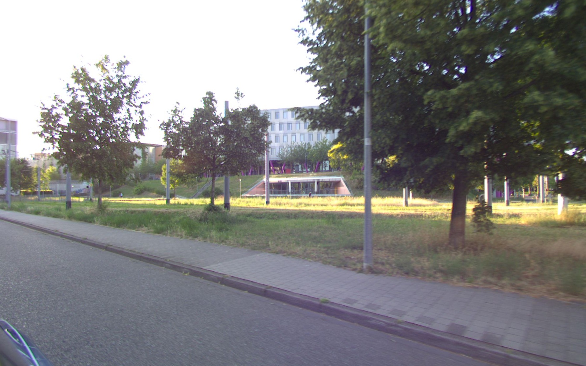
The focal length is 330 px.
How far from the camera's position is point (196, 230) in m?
10.2

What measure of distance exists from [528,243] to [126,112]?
19770 mm

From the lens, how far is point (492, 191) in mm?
18154

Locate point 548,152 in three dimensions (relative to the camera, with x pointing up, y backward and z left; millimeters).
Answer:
(597, -6608, -5049)

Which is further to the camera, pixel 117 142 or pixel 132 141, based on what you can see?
pixel 132 141

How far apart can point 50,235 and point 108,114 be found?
7.17 meters

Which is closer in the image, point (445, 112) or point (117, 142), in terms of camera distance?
point (445, 112)

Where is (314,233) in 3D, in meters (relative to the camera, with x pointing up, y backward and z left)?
(-1.70, -11.46, -0.74)

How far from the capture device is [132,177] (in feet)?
63.9

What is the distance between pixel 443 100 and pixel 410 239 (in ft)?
13.7

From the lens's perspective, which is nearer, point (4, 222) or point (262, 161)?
point (262, 161)

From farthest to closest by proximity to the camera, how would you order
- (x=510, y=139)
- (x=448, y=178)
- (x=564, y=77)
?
(x=448, y=178) → (x=510, y=139) → (x=564, y=77)

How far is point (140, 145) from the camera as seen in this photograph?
651 inches

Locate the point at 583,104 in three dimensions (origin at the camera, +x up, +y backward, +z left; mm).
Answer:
(1102, -4849, -4213)

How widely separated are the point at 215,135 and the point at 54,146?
9.23m

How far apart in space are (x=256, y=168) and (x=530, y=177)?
36.8 ft

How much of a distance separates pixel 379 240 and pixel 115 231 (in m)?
9.46

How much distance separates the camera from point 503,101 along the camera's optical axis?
512cm

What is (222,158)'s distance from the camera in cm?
1614

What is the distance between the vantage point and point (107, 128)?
17.1 m

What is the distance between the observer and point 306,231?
11.9m

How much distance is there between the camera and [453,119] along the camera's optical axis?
5.65 m

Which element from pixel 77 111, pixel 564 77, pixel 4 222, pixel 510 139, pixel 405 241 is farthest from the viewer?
pixel 4 222
